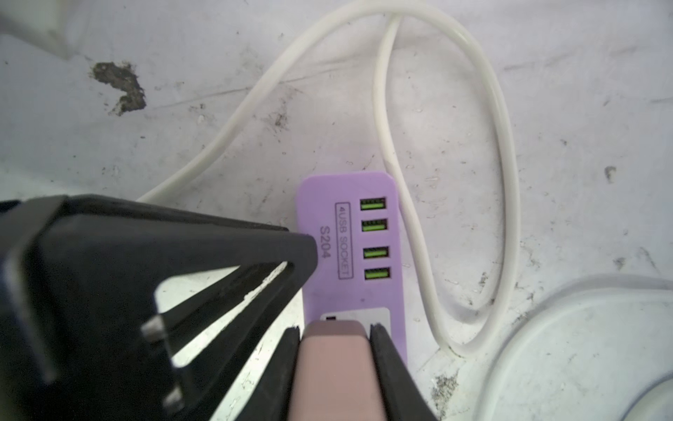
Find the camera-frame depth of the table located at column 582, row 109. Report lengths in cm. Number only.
15.3

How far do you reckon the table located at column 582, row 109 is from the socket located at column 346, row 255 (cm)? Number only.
17.9

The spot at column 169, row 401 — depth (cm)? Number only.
6.2

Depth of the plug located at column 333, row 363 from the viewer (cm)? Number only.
7.5

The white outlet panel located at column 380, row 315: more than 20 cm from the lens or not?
No.

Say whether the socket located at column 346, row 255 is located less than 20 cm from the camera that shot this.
Yes.

